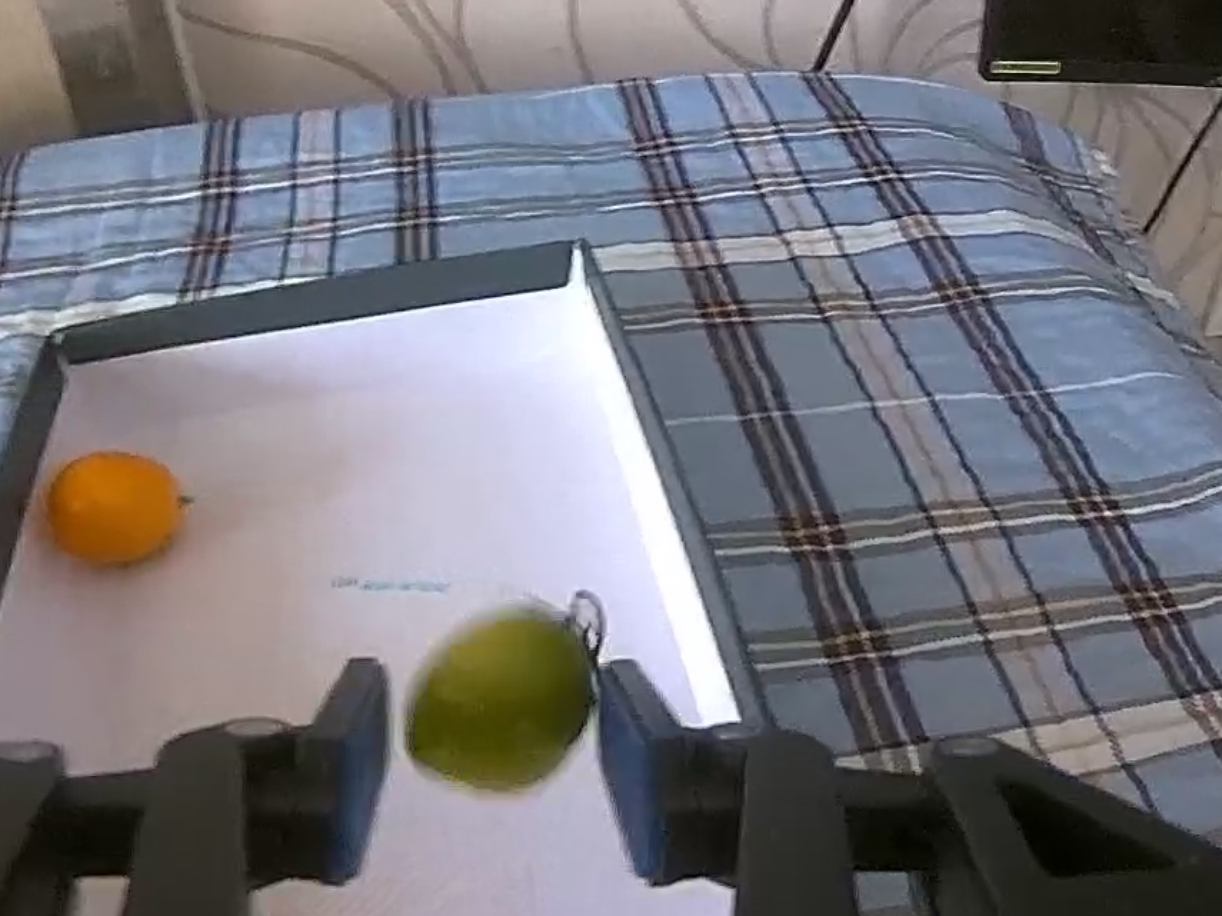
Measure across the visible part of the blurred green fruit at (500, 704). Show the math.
Physical size ≈ 2.5 cm
Edges: (493, 792), (509, 607)
Size in the image = √((509 - 493)² + (792 - 607)²) = 186 px
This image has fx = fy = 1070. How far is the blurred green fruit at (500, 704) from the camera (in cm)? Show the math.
Depth = focal length · physical size / size in the image = 1070 · 2.5 / 186 = 14.4 cm
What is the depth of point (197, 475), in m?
0.311
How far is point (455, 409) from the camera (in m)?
0.321
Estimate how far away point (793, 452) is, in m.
0.298
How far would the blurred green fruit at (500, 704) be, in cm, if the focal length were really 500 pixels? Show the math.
Depth = focal length · physical size / size in the image = 500 · 2.5 / 186 = 6.7 cm
